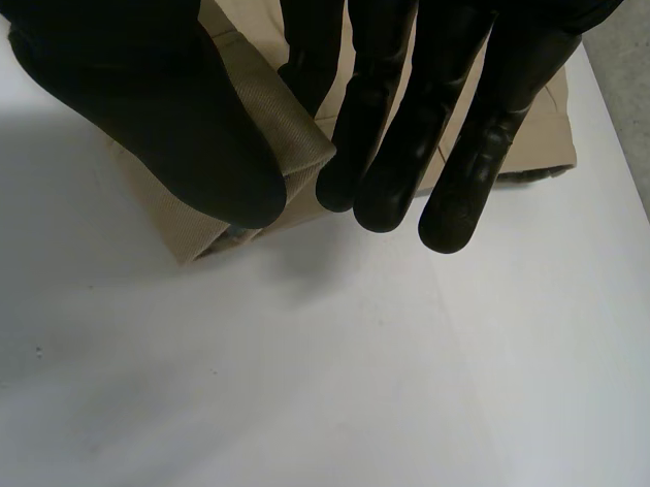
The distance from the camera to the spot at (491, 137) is 11.7 centimeters.
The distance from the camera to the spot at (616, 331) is 38.7 centimeters.
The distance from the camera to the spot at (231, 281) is 15.4 centimeters.
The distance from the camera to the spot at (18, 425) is 10.9 centimeters.
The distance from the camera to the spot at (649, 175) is 58.3 centimeters.
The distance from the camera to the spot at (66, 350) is 11.9 centimeters.
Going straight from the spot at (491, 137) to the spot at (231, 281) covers 10.2 centimeters.
